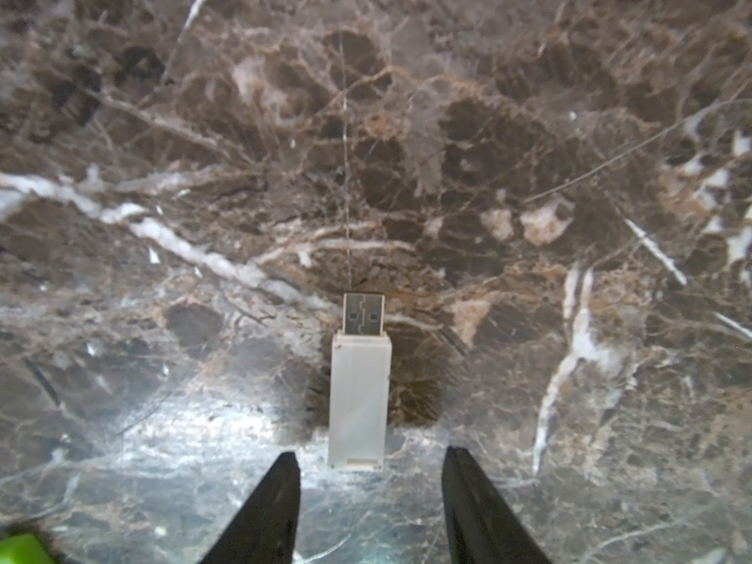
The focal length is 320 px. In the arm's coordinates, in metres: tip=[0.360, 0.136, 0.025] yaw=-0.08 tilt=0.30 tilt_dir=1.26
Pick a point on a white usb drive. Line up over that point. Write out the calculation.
White usb drive: at (359, 396)
Where the gripper would land: (373, 454)
Offset right in the image ~ -0.005 m
Offset up in the image ~ 0.019 m
Image right, in the arm's axes = (cos(yaw), sin(yaw)) = (cos(-0.08), sin(-0.08)) = (0.997, -0.080)
Image up, in the arm's axes = (-sin(yaw), cos(yaw)) = (0.080, 0.997)
Move = offset right * image right + offset up * image up = -0.005 * (0.997, -0.080) + 0.019 * (0.080, 0.997) = (-0.003, 0.019) m
Target = tip + move = (0.360, 0.136) + (-0.003, 0.019) = (0.357, 0.155) m
Distance to move = sqrt((-0.003)**2 + 0.019**2) = 0.019 m
Lined up before the move (within 0.02 m)? 0.019 < 0.02, so yes
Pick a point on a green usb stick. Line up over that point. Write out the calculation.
Green usb stick: at (10, 554)
Where the gripper would land: (373, 454)
Offset right in the image ~ -0.114 m
Offset up in the image ~ -0.029 m
Image right, in the arm's axes = (cos(yaw), sin(yaw)) = (cos(-0.08), sin(-0.08)) = (0.997, -0.080)
Image up, in the arm's axes = (-sin(yaw), cos(yaw)) = (0.080, 0.997)
Move = offset right * image right + offset up * image up = -0.114 * (0.997, -0.080) + (-0.029) * (0.080, 0.997) = (-0.116, -0.020) m
Target = tip + move = (0.360, 0.136) + (-0.116, -0.020) = (0.244, 0.116) m
Distance to move = sqrt((-0.116)**2 + (-0.020)**2) = 0.118 m
Lined up before the move (within 0.02 m)? 0.118 >= 0.02, so no
